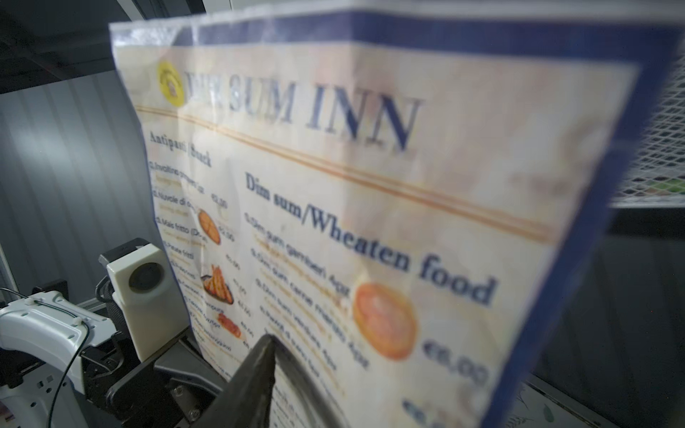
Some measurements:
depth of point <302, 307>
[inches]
~3.0 in

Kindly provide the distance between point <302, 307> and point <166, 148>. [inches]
~3.2 in

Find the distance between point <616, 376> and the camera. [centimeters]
~34.9 cm

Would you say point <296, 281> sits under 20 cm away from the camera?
yes

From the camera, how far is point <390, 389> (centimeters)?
~6.4 cm

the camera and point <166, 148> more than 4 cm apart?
yes

